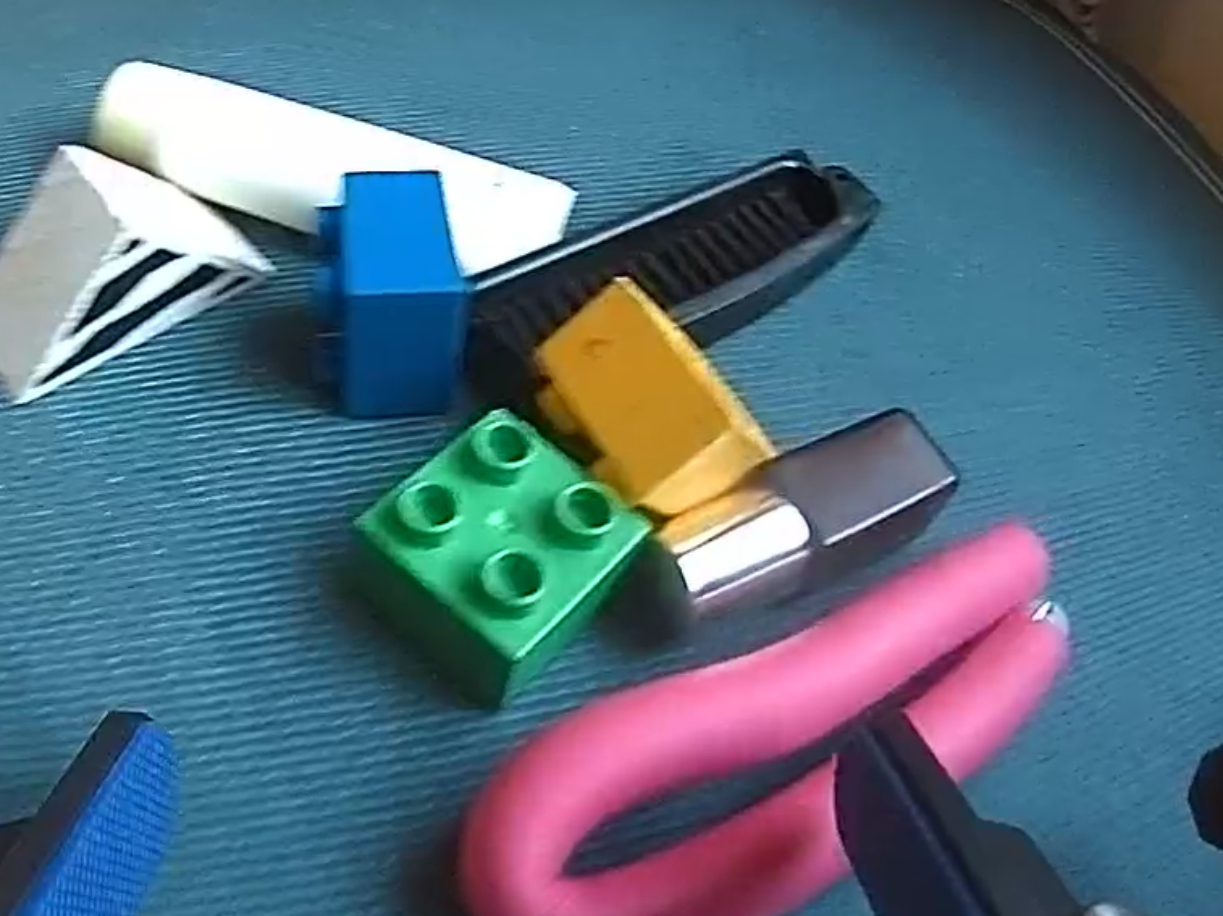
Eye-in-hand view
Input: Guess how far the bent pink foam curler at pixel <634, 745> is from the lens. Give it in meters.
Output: 0.121 m
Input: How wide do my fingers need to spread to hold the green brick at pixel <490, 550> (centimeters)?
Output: 3.6 cm
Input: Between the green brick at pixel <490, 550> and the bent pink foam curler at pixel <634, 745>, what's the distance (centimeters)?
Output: 3.5 cm
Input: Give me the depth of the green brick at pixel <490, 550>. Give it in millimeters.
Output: 139 mm
